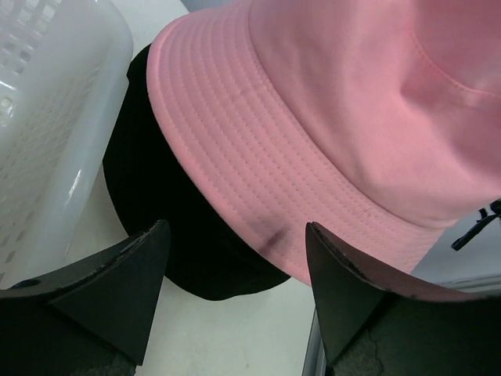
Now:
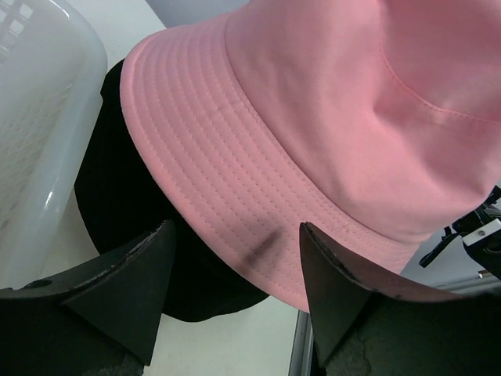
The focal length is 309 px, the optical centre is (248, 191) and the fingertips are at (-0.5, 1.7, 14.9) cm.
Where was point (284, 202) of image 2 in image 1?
[305, 185]
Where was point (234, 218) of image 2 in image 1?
[255, 201]
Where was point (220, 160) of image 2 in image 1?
[242, 143]
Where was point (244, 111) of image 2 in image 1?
[267, 94]
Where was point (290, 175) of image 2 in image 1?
[312, 159]
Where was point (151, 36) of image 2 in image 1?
[176, 20]
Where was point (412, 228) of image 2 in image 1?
[437, 213]
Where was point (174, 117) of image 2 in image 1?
[199, 101]
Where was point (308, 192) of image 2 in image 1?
[330, 176]
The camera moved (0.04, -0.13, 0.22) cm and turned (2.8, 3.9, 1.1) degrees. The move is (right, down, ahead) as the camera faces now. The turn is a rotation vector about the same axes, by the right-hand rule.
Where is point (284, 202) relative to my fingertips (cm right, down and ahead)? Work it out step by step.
Match in image 1: (305, 185)
Lens distortion: small
Corrected for the turn = (305, 185) rotated by (-2.8, -3.9, -1.1) degrees = (284, 199)
Shift in y = 199 − 202 = -3 px, too small to triangulate
Depth by eye ≈ 16.9 cm
Right of the camera = (x − centre x) × depth / focal length = (284 − 248) × 16.9 / 309 = 2.0 cm
Down from the camera = (y − centre y) × depth / focal length = (202 − 191) × 16.9 / 309 = 0.6 cm
Offset = (right, down, depth) − fingertips = (2.0, 0.6, 16.9) − (-0.5, 1.7, 14.9) = (2.5, -1.1, 2.0) cm
Between the fingers? no
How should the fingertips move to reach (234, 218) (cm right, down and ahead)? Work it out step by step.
Match in image 1: (255, 201)
Lens distortion: small
Corrected for the turn = (255, 201) rotated by (-2.8, -3.9, -1.1) degrees = (234, 216)
Shift in y = 216 − 218 = -2 px, too small to triangulate
Depth by eye ≈ 15.8 cm
Right of the camera = (x − centre x) × depth / focal length = (234 − 248) × 15.8 / 309 = -0.7 cm
Down from the camera = (y − centre y) × depth / focal length = (218 − 191) × 15.8 / 309 = 1.4 cm
Offset = (right, down, depth) − fingertips = (-0.7, 1.4, 15.8) − (-0.5, 1.7, 14.9) = (-0.2, -0.3, 0.9) cm
Between the fingers? maybe
